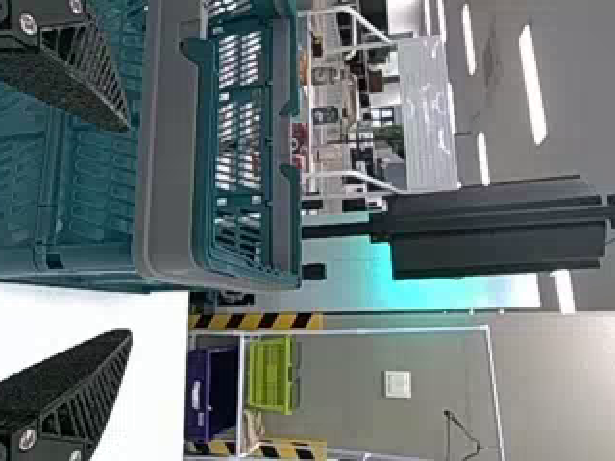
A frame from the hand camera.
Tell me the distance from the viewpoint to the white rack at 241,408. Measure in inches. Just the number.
72.3
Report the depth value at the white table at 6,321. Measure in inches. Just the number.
15.4
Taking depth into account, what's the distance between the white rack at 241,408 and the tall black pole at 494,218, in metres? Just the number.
1.310
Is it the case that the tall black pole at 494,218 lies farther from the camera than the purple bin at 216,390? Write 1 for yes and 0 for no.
0
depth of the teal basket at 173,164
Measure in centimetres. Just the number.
30.3
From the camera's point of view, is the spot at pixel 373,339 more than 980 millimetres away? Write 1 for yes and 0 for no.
1
